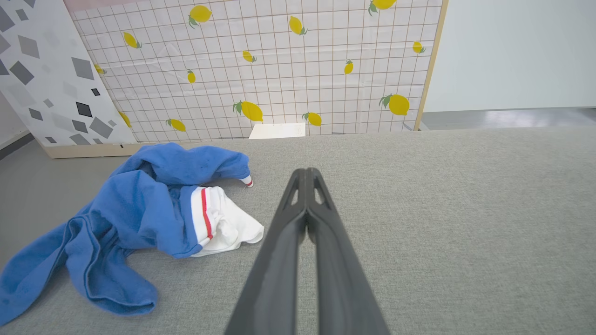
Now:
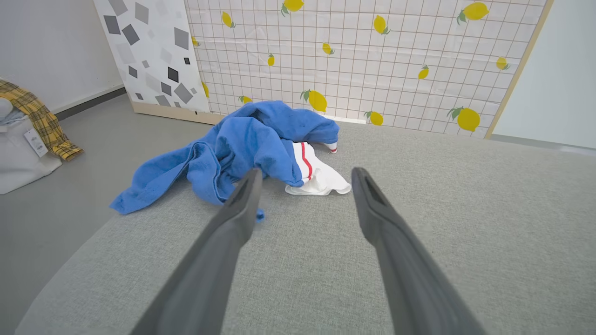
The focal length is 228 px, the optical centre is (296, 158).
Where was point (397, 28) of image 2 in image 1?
[314, 27]
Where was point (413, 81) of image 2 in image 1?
[340, 77]
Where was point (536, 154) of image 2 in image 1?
[457, 141]
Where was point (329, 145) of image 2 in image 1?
[243, 179]
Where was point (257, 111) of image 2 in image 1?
[145, 162]
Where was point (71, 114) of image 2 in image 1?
out of view
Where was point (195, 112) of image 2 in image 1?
[121, 146]
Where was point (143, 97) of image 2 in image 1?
[55, 139]
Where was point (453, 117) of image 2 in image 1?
[385, 105]
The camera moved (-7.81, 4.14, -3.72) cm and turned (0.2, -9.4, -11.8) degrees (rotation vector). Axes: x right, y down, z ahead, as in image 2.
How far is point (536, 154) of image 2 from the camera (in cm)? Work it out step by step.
Same point in image 1: (457, 141)
Lens distortion: too large to triangulate
Depth ≈ 37.4 cm
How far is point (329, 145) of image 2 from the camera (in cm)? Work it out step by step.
Same point in image 1: (243, 179)
Lens distortion: small
With the camera's turn undone = (243, 179) rotated by (-0.2, 9.4, 11.8) degrees = (278, 172)
Disparity in x = 278 - 329 = -51 px
Pixels from centre = 278 - 296 = -18 px
Depth = (focal length × move right - pixels from centre × move ahead) / disparity = (228 × (-7.81) - (-18) × (-3.72)) / (-51) = (-1780.68 - 66.96) / (-51) = -1847.64 / (-51) = 36.2 cm
